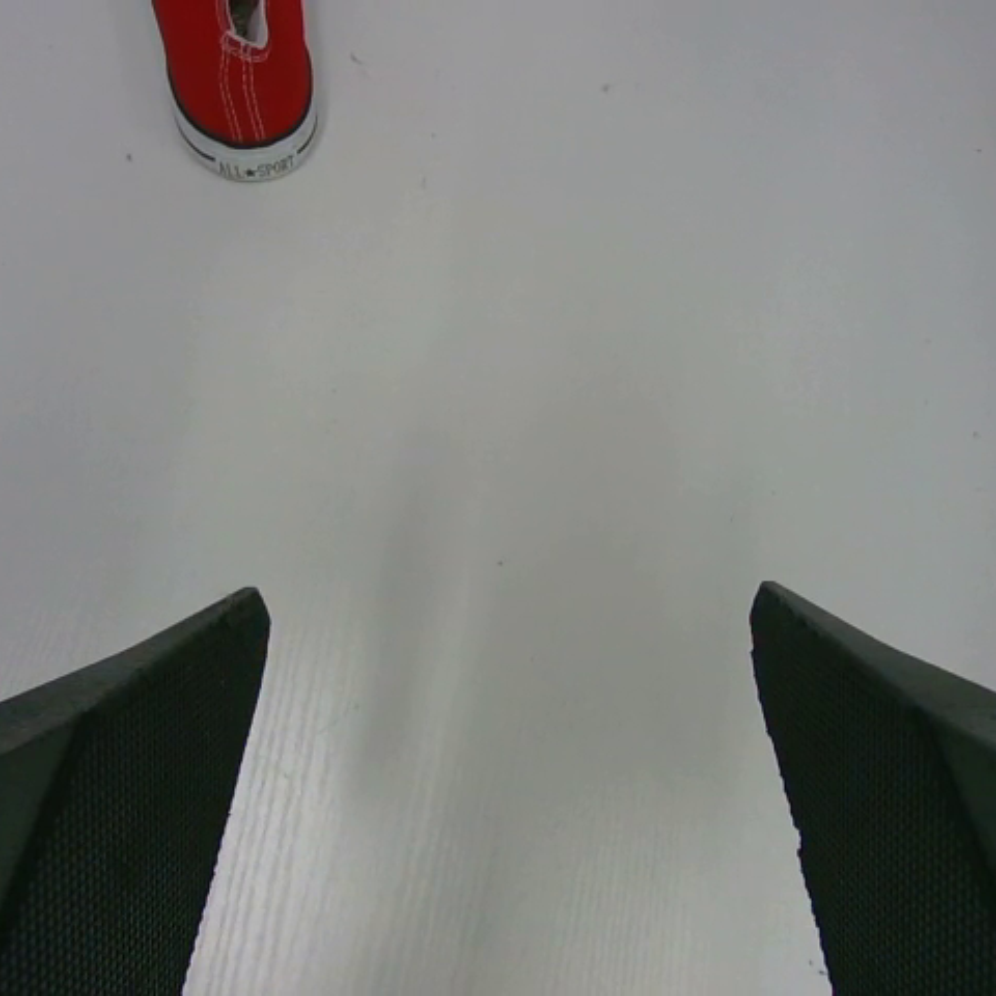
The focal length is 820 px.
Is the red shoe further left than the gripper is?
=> yep
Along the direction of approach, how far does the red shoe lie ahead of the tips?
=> About 269 millimetres.
